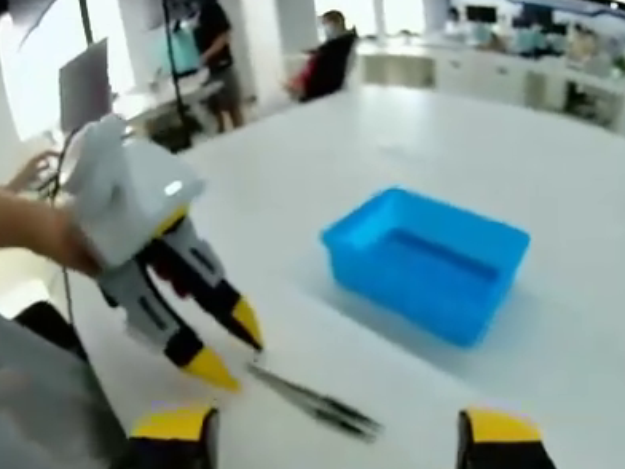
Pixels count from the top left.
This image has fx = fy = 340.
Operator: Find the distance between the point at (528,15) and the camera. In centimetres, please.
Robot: It's roughly 354 centimetres from the lens.
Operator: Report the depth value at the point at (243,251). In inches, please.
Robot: Somewhere near 16 inches.
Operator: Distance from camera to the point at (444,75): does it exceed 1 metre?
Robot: yes
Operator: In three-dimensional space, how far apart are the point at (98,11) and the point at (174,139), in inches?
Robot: Best guess: 96 inches.
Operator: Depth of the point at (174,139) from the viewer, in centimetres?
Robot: 234 centimetres from the camera.
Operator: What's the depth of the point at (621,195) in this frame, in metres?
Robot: I'd estimate 0.40 metres.
